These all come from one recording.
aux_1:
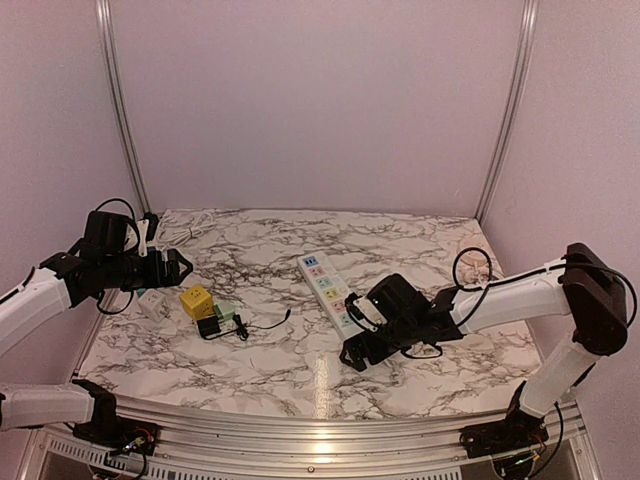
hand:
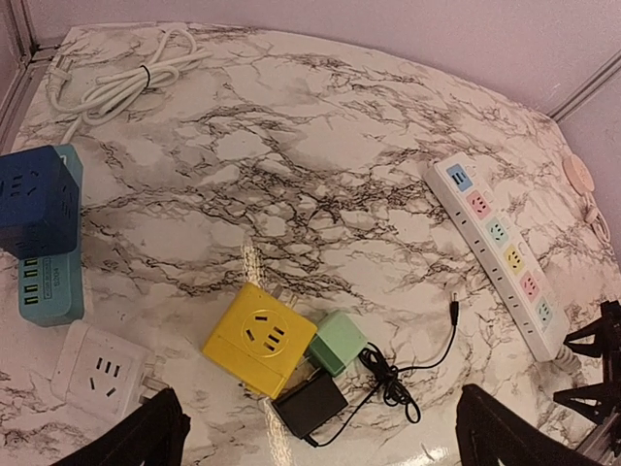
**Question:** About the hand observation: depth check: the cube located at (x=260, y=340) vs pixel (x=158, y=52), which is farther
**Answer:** My answer is pixel (x=158, y=52).

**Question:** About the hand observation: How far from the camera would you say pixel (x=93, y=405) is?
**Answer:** Its depth is about 15.3 cm.

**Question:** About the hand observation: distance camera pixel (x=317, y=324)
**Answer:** 27.8 cm.

